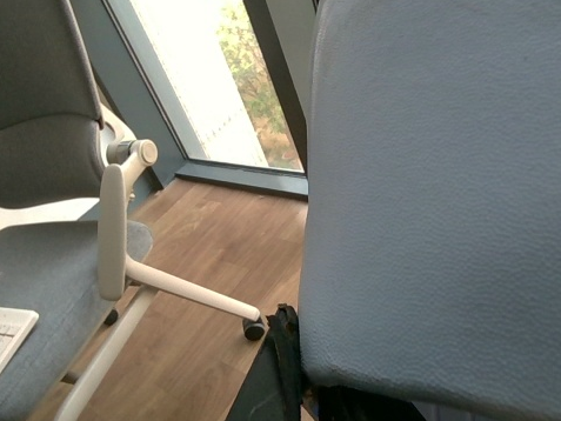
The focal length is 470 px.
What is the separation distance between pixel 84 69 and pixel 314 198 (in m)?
0.82

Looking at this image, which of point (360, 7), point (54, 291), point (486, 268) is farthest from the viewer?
point (54, 291)

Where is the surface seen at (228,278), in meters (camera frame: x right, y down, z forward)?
(-0.140, 0.183, 1.260)

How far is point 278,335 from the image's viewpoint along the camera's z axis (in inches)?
3.08

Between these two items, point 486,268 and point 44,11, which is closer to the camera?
point 486,268

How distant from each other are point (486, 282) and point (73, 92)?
84.9cm

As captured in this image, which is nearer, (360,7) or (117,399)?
(360,7)

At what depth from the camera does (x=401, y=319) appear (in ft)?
0.23

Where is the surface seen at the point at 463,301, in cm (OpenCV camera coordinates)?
(2.5, 1.3, 6.5)

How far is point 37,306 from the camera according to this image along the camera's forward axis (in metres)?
0.67

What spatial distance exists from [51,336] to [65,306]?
0.168ft

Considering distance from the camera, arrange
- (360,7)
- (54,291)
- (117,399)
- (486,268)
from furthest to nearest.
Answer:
(117,399), (54,291), (360,7), (486,268)

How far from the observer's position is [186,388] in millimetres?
1029

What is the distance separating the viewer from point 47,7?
77.7cm

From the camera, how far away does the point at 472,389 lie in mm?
63

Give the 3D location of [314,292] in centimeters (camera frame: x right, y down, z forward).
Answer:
(0.6, 1.4, 8.2)

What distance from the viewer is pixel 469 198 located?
0.221ft

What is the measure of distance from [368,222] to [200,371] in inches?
41.72

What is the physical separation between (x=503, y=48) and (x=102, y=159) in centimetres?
79.3

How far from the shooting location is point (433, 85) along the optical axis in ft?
0.24

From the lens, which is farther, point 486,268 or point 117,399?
point 117,399

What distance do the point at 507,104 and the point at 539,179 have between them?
0.47 inches

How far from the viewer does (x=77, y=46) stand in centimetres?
78.9
